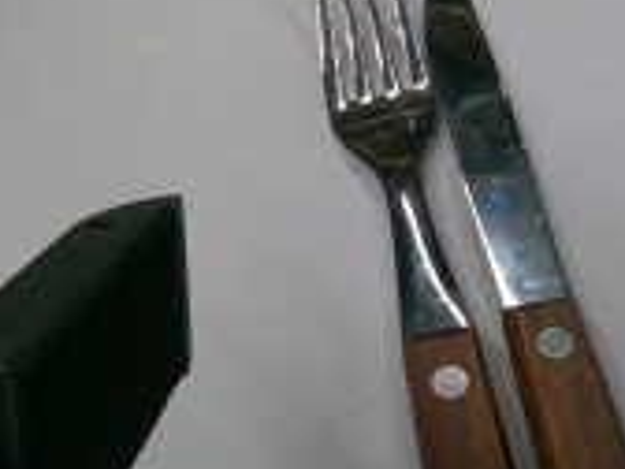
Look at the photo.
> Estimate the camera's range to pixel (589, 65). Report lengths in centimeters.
17.6 cm
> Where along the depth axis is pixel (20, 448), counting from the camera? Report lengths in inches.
2.7 in
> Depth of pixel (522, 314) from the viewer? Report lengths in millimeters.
135 mm
